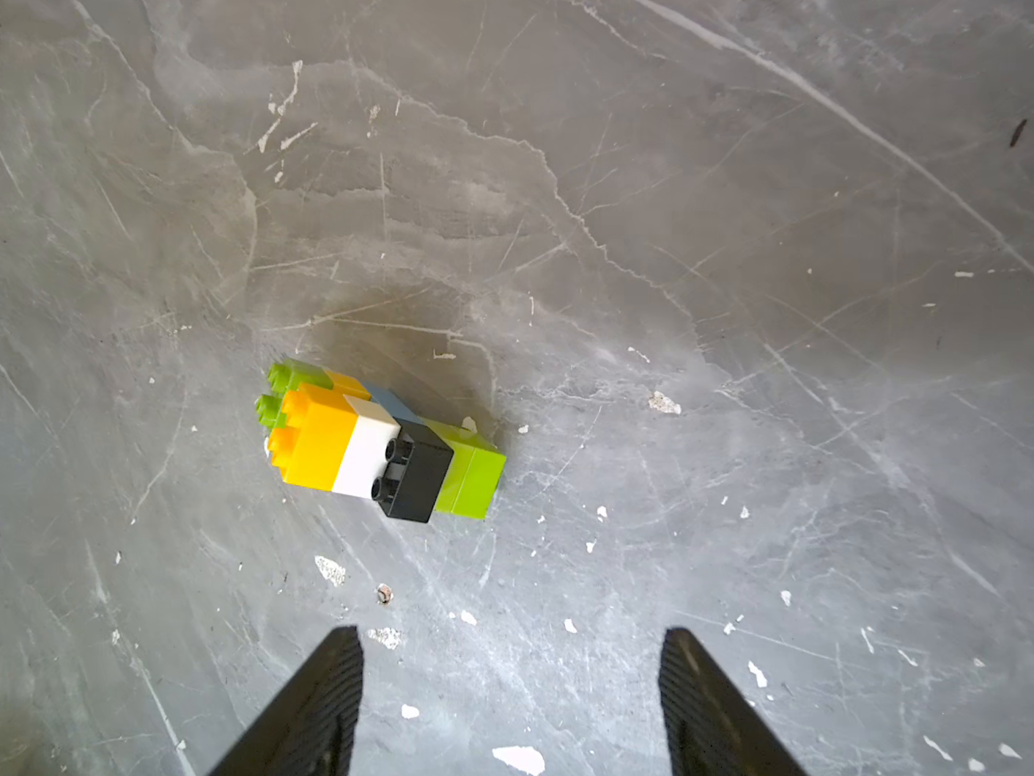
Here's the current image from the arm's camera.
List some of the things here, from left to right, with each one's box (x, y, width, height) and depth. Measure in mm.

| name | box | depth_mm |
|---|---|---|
| colorful toy building block | [268, 384, 90, 107] | 192 |
| colorful toy building block | [332, 395, 68, 103] | 203 |
| colorful toy building block | [372, 421, 82, 101] | 204 |
| colorful toy building block | [423, 419, 83, 101] | 236 |

